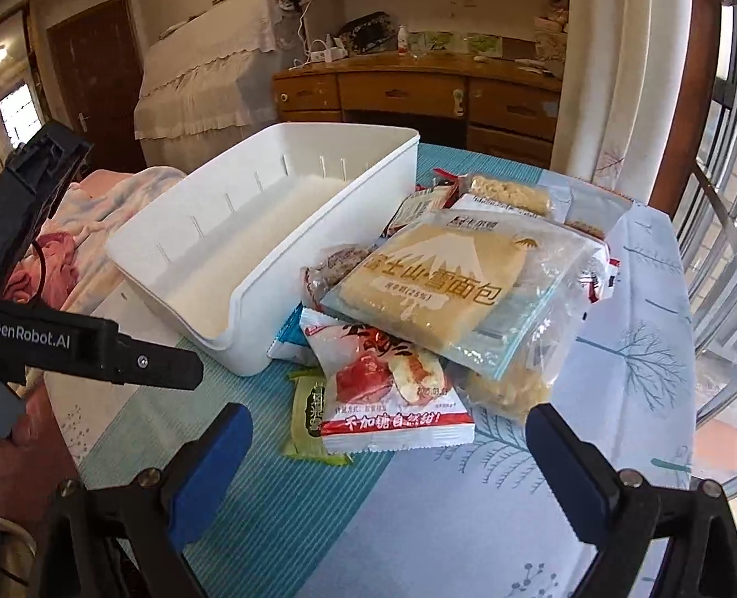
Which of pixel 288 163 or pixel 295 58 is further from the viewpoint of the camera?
pixel 295 58

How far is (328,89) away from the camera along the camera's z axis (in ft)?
3.66

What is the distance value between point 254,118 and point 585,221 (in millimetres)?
1521

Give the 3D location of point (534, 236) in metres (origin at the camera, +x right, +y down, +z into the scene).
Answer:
(0.113, -0.044, 0.209)

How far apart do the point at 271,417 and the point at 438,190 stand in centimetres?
27.0

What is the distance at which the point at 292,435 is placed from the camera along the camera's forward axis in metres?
0.20

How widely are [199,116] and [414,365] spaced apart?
183.1 centimetres

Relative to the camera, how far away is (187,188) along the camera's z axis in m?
0.36

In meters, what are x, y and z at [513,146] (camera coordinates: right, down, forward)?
(0.445, -0.482, 0.911)

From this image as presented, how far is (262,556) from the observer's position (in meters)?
0.16

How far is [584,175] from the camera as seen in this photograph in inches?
17.42

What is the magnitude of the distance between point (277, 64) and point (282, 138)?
1180 millimetres

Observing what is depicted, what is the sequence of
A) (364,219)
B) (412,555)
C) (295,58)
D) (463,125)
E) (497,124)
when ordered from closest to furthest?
(412,555) → (364,219) → (497,124) → (463,125) → (295,58)

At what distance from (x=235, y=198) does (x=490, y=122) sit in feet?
2.74

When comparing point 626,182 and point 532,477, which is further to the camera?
point 626,182

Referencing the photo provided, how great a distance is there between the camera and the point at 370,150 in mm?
423

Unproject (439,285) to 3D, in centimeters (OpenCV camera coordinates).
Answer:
(4.2, -0.8, 19.7)

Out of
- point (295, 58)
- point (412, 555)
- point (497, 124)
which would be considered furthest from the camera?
point (295, 58)

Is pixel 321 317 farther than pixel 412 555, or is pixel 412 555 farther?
pixel 321 317

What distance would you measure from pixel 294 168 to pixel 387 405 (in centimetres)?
44.0

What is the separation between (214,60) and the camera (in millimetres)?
1246

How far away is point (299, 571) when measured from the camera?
157 mm

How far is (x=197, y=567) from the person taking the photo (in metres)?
0.15
